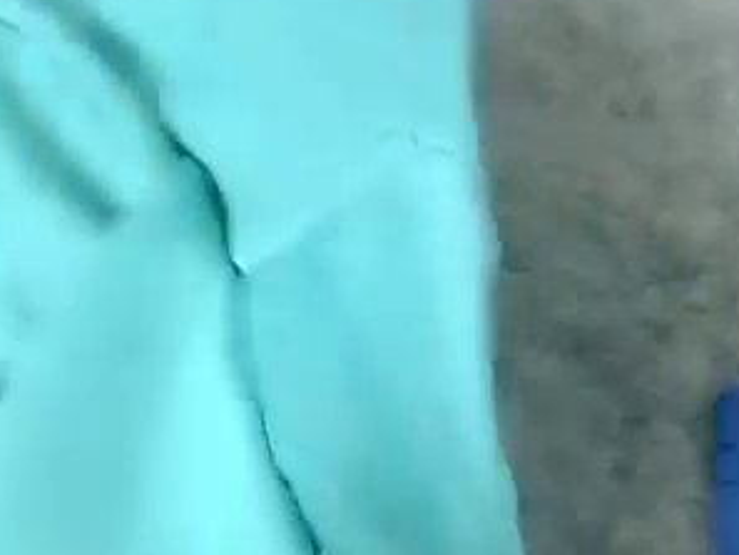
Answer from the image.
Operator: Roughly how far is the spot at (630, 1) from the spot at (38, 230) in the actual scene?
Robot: 118 mm
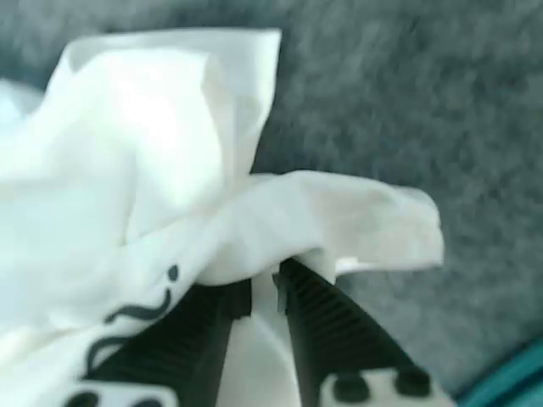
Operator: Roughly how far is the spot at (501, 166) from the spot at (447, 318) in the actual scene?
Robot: 64 mm
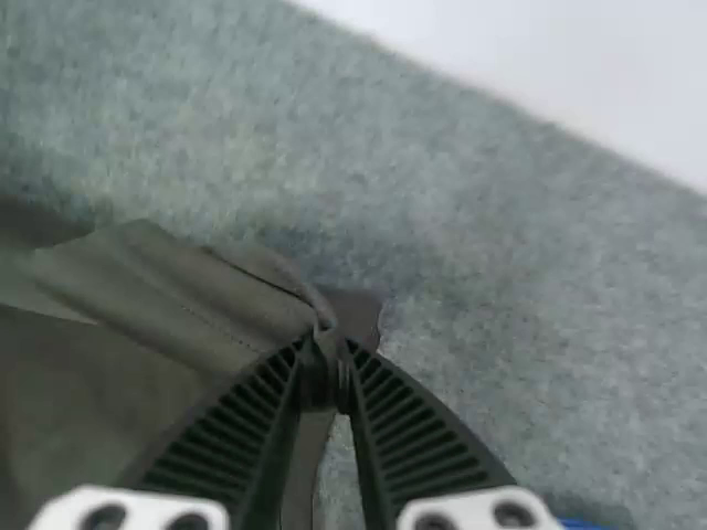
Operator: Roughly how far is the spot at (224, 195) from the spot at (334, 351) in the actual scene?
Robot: 181 mm
